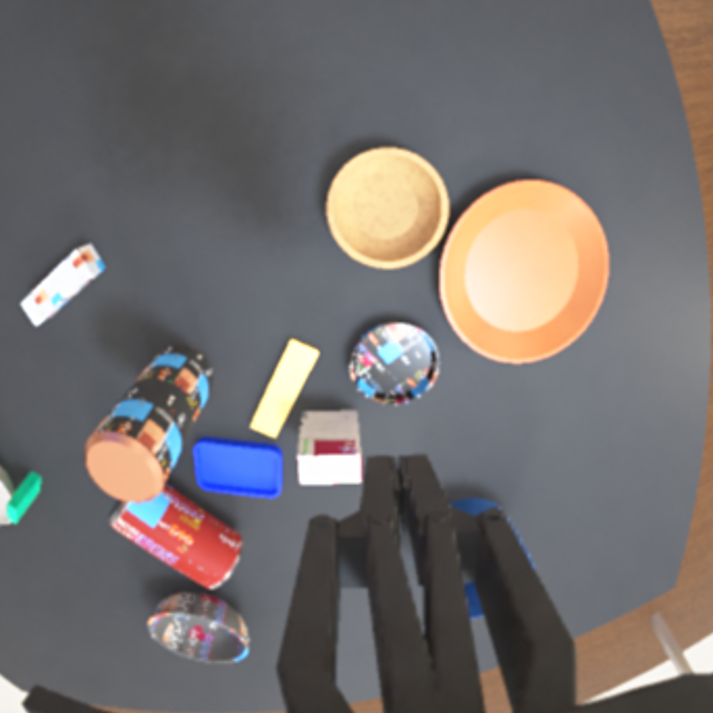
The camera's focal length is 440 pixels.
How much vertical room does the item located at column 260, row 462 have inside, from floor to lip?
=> 0.8 cm
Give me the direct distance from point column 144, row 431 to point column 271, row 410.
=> 13.7 cm
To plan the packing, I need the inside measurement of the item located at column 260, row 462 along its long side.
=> 7.4 cm
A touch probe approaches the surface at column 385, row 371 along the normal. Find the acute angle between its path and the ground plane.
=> 90 deg
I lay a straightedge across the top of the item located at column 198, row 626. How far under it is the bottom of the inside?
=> 4.5 cm
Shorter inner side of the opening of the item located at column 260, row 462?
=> 5.1 cm
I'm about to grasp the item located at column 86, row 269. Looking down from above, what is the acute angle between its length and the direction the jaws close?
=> 29 deg
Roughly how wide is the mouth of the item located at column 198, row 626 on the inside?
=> 11.9 cm
